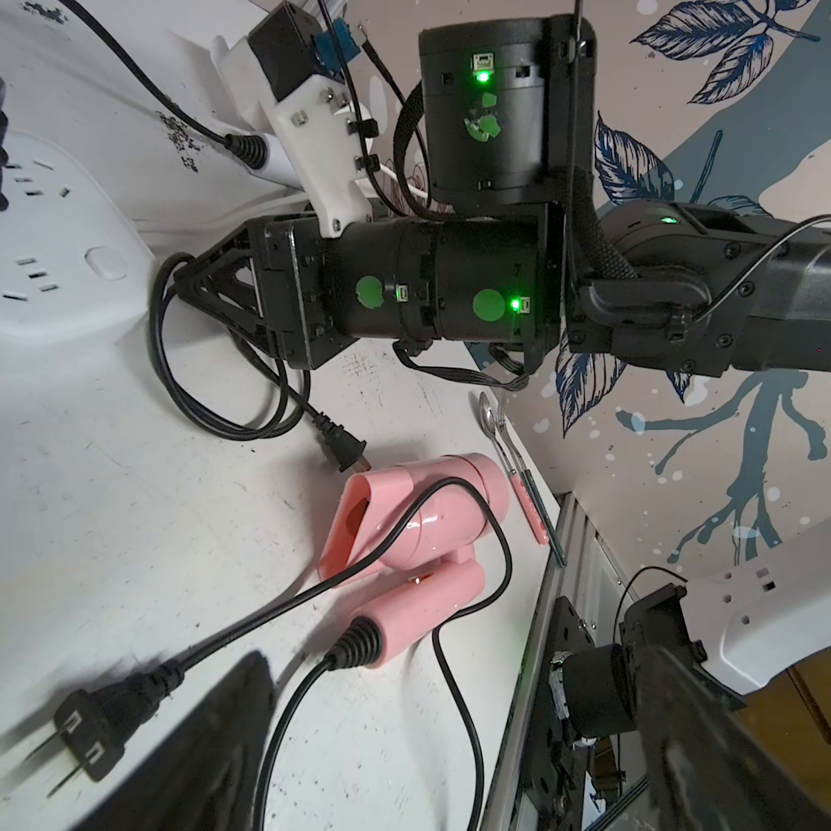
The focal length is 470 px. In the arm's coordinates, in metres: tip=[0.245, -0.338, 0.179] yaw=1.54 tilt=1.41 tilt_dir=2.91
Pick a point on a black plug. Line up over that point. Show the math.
Black plug: pixel (97, 719)
Going straight down, the gripper lands at: (90, 799)
Error right in the image ≈ -0.016 m
Error up in the image ≈ 0.017 m
Image right, in the arm's axes = (cos(yaw), sin(yaw)) = (cos(1.54), sin(1.54)) = (0.031, 1.000)
Image up, in the arm's axes = (-sin(yaw), cos(yaw)) = (-1.000, 0.031)
Move = error right * image right + error up * image up = -0.016 * (0.031, 1.000) + 0.017 * (-1.000, 0.031) = (-0.017, -0.015) m
Target = tip + move = (0.245, -0.338) + (-0.017, -0.015) = (0.228, -0.353) m
Length of the move = sqrt((-0.017)^2 + (-0.015)^2) = 0.023 m
Lined up before the move (within 0.02 m)? 0.023 >= 0.02, so no
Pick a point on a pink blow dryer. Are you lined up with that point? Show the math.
Pink blow dryer: pixel (434, 543)
Going straight down, the gripper lands at: (90, 799)
Error right in the image ≈ 0.120 m
Error up in the image ≈ 0.136 m
Image right, in the arm's axes = (cos(yaw), sin(yaw)) = (cos(1.54), sin(1.54)) = (0.031, 1.000)
Image up, in the arm's axes = (-sin(yaw), cos(yaw)) = (-1.000, 0.031)
Move = error right * image right + error up * image up = 0.120 * (0.031, 1.000) + 0.136 * (-1.000, 0.031) = (-0.132, 0.124) m
Target = tip + move = (0.245, -0.338) + (-0.132, 0.124) = (0.113, -0.214) m
Length of the move = sqrt((-0.132)^2 + 0.124^2) = 0.181 m
Lined up (within 0.02 m)? 0.181 >= 0.02, so no
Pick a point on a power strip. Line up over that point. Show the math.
Power strip: pixel (37, 289)
Going straight down, the gripper lands at: (90, 799)
Error right in the image ≈ -0.115 m
Error up in the image ≈ 0.140 m
Image right, in the arm's axes = (cos(yaw), sin(yaw)) = (cos(1.54), sin(1.54)) = (0.031, 1.000)
Image up, in the arm's axes = (-sin(yaw), cos(yaw)) = (-1.000, 0.031)
Move = error right * image right + error up * image up = -0.115 * (0.031, 1.000) + 0.140 * (-1.000, 0.031) = (-0.144, -0.111) m
Target = tip + move = (0.245, -0.338) + (-0.144, -0.111) = (0.101, -0.449) m
Length of the move = sqrt((-0.144)^2 + (-0.111)^2) = 0.182 m
Lined up before the move (within 0.02 m)? 0.182 >= 0.02, so no
